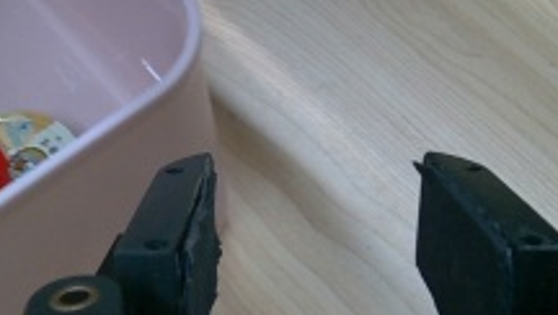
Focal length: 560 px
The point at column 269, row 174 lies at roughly 10.3 inches from the camera.
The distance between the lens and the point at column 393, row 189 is 10.1 inches.
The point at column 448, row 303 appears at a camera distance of 3.7 inches.
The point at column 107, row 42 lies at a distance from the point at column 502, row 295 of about 9.7 inches.
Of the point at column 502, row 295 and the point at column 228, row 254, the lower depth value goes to the point at column 502, row 295.
